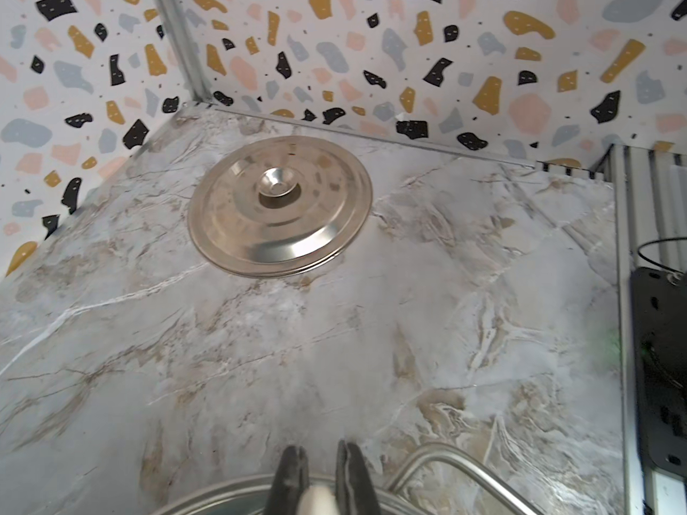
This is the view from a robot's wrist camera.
How about the lid at (278, 208), does it exceed 10 centimetres across?

Yes.

What depth would a depth sensor at the camera report for the lid at (278, 208)? Tell me briefly.

Estimated at 47.9 centimetres.

